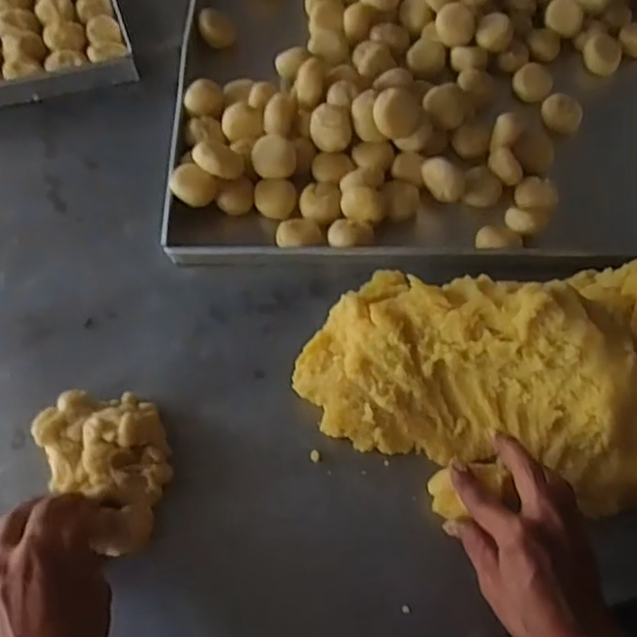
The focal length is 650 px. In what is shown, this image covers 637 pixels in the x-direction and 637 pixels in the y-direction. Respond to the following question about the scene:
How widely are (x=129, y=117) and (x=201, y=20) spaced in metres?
0.134

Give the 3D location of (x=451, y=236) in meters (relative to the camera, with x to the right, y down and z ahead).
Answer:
(0.137, -0.076, 0.659)

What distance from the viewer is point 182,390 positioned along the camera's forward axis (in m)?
0.564

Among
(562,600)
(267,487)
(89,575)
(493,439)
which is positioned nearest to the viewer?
(562,600)

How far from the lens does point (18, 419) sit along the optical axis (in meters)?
0.552

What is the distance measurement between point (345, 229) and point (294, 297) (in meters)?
0.075

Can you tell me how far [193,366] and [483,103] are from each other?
0.401 m

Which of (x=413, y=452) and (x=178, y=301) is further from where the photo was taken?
(x=178, y=301)

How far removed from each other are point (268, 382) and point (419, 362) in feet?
0.448

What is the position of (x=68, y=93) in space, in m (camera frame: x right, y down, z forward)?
(-0.242, -0.213, 0.745)

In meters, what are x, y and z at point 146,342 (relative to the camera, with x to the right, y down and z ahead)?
(-0.144, 0.028, 0.591)

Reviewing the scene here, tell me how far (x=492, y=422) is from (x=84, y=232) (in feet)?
1.343

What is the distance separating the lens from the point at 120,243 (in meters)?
0.639

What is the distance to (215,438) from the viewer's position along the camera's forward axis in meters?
0.535

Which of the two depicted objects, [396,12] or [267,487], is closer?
[267,487]

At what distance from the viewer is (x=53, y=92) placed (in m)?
0.742

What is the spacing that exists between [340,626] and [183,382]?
0.810ft

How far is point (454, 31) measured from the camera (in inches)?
28.72

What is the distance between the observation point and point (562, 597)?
14.27 inches

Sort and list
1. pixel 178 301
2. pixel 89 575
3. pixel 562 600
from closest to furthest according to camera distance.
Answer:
1. pixel 562 600
2. pixel 89 575
3. pixel 178 301

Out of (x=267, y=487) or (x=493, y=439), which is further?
(x=267, y=487)

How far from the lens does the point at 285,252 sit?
610 millimetres

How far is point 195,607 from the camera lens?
0.450 m
